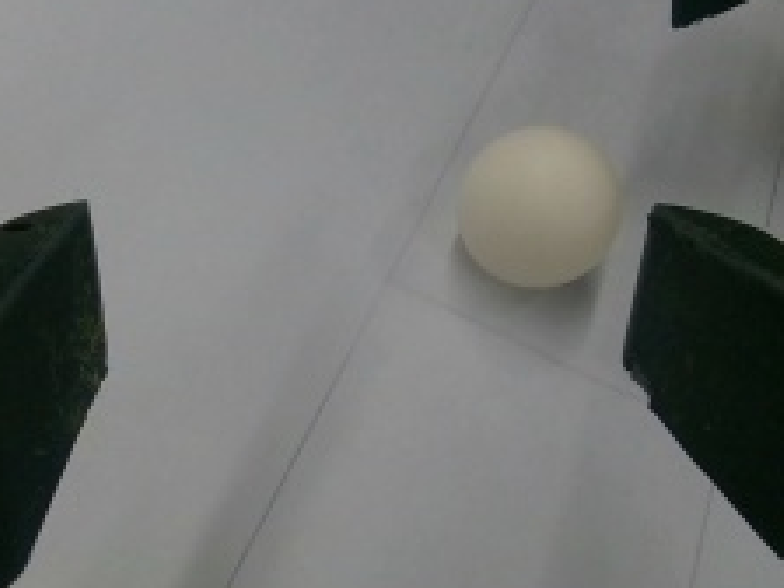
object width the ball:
39 mm
